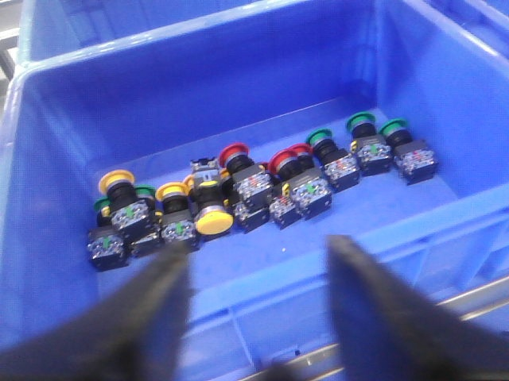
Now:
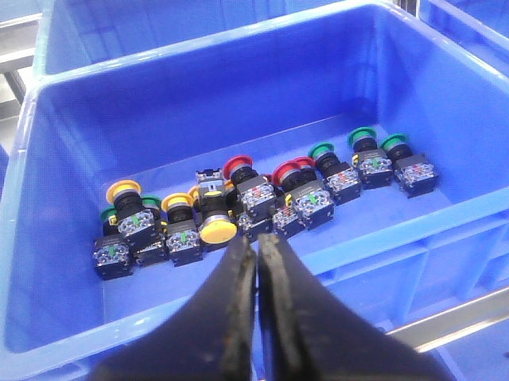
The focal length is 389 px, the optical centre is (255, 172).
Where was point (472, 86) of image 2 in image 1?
[476, 71]
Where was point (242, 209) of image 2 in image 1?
[239, 198]
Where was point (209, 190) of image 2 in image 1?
[204, 180]
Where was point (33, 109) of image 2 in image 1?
[19, 98]
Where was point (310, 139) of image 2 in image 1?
[308, 123]
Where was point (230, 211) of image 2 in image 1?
[226, 200]
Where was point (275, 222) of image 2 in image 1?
[272, 212]
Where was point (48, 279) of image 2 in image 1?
[40, 276]
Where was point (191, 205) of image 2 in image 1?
[186, 194]
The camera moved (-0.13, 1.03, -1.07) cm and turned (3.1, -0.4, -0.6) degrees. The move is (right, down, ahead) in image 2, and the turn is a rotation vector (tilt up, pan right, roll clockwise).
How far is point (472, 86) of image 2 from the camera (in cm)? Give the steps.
Same point in image 1: (476, 71)
Lens distortion: small
Corrected for the turn = (476, 71) rotated by (-3.1, 0.4, 0.6) degrees = (478, 95)
Disparity in y = 95 - 86 = 9 px, too small to triangulate
Depth by eye ≈ 36.4 cm
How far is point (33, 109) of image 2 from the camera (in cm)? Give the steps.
Same point in image 1: (19, 98)
Lens distortion: small
Corrected for the turn = (19, 98) rotated by (-3.1, 0.4, 0.6) degrees = (25, 117)
Disparity in x = 25 - 33 = -8 px, too small to triangulate
Depth by eye ≈ 39.3 cm
